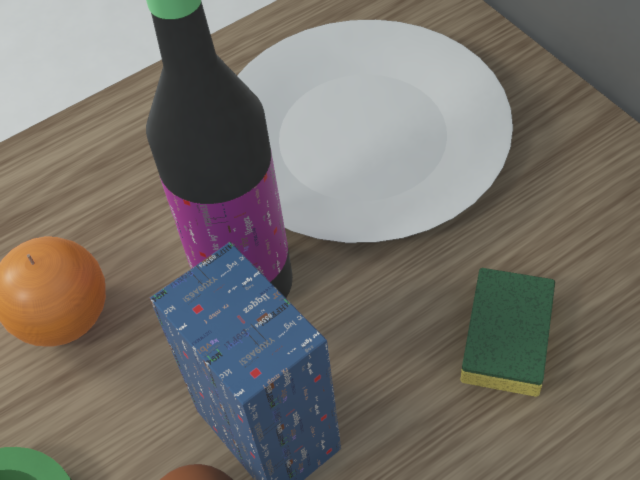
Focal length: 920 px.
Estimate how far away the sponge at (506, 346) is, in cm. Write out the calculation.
Actual size ~ 8.9 cm
Opposite edges: (499, 389), (519, 274)
Size in pixels = sqrt((519 - 499)**2 + (389 - 274)**2) = 117 px
Distance = focal length * actual size / size in pixels = 920 * 8.9 / 117 = 70.0 cm
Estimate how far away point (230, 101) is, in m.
0.55
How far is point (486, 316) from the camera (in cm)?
67.4
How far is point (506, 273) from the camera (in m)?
0.69
